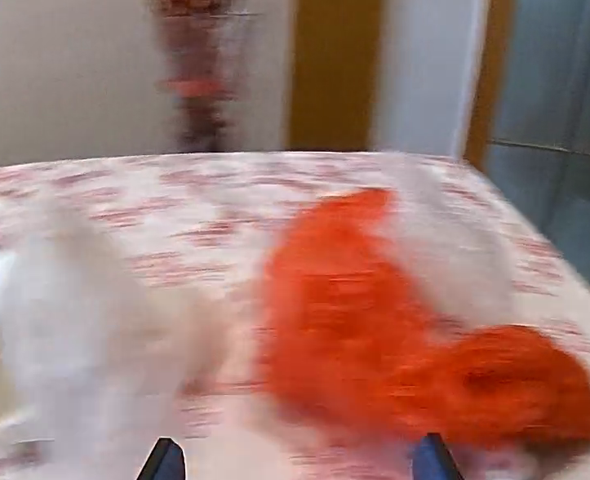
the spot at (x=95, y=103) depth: 85.1 cm
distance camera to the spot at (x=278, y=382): 21.6 cm
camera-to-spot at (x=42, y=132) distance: 85.5 cm
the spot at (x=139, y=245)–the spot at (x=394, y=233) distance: 18.0 cm
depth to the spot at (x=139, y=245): 34.1 cm
